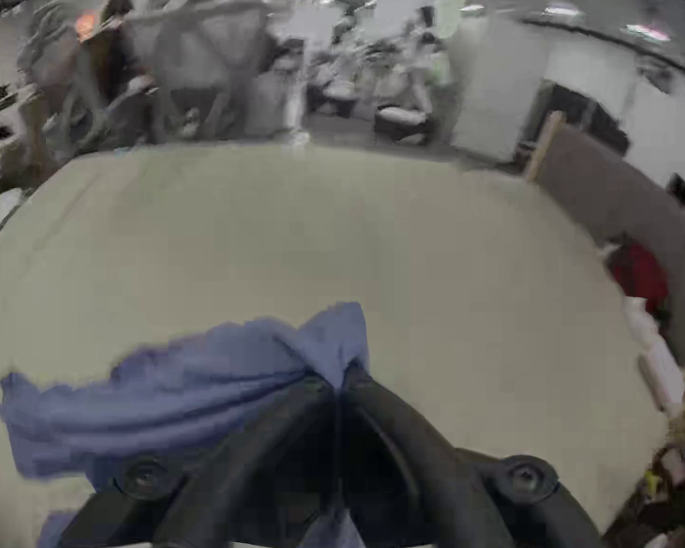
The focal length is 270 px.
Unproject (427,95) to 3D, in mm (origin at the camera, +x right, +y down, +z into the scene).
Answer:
(958, -1937, 2428)

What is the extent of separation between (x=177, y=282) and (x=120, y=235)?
0.205 m

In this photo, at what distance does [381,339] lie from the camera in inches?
14.72

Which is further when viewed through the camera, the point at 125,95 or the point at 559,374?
the point at 125,95

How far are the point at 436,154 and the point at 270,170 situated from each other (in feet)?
8.164

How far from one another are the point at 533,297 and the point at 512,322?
0.407 feet

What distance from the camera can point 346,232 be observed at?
21.19 inches

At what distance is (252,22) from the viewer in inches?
19.83

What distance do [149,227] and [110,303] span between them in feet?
0.632

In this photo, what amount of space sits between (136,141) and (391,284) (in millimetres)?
1409

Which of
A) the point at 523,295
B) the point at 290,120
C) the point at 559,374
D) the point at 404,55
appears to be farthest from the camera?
the point at 290,120

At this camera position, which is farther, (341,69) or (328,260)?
(341,69)

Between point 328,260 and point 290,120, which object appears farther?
point 290,120

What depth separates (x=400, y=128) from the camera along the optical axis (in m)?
2.475

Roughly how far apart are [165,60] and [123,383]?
2.892 feet

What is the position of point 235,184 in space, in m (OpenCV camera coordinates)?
(-0.264, -0.215, 0.600)

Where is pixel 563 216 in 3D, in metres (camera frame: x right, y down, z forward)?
(0.945, -0.222, 0.880)

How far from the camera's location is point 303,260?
461mm

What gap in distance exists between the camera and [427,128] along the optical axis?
2.474 m

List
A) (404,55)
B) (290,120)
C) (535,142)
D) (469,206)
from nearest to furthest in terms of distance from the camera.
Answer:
(469,206) < (404,55) < (290,120) < (535,142)

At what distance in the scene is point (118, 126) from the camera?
846mm

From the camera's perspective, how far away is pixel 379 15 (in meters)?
3.629

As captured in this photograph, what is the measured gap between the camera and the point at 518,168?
3067 millimetres
